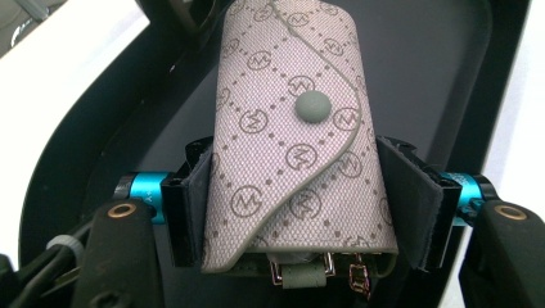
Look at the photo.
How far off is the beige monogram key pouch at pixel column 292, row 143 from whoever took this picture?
approximately 77 mm
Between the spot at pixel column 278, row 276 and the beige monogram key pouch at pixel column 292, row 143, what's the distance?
approximately 39 mm
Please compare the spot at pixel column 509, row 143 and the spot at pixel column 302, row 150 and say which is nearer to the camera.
the spot at pixel column 302, row 150
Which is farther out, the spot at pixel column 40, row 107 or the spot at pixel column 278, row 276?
the spot at pixel column 40, row 107
